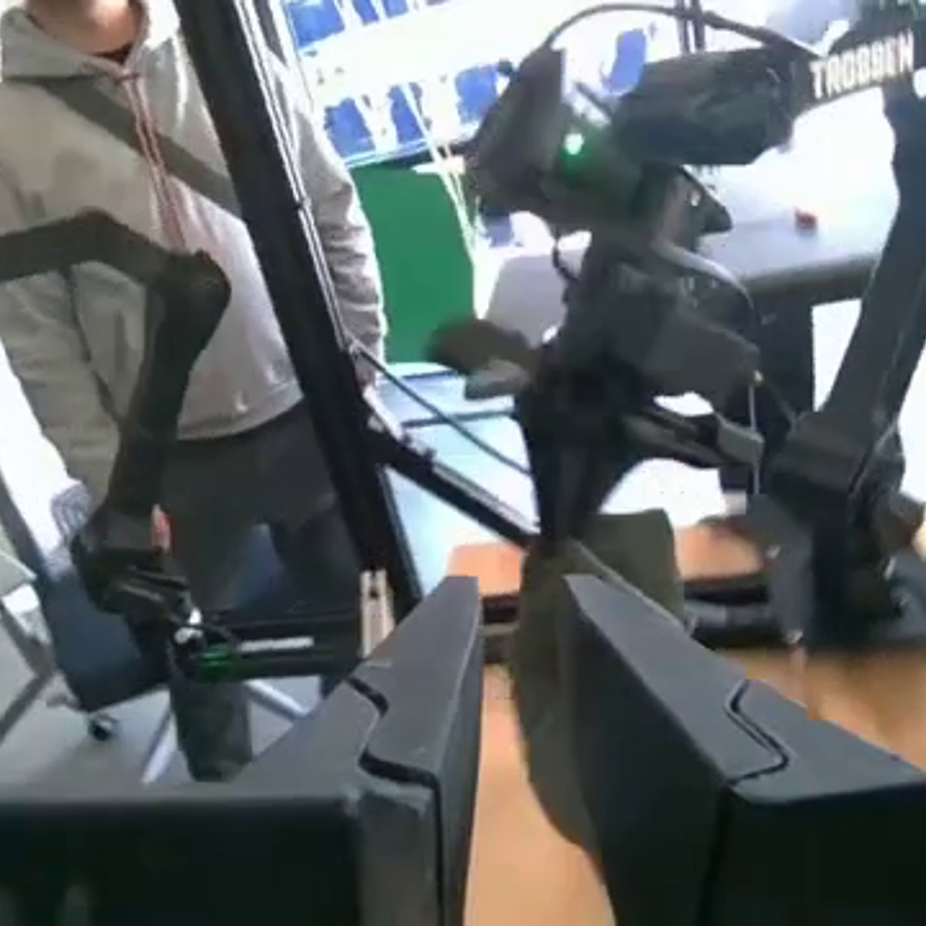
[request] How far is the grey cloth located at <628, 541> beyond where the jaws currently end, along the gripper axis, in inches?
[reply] about 11.5 in
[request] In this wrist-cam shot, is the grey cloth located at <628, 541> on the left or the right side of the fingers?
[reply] right
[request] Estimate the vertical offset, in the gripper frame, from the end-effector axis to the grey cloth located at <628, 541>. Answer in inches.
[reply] down: 5.3 in
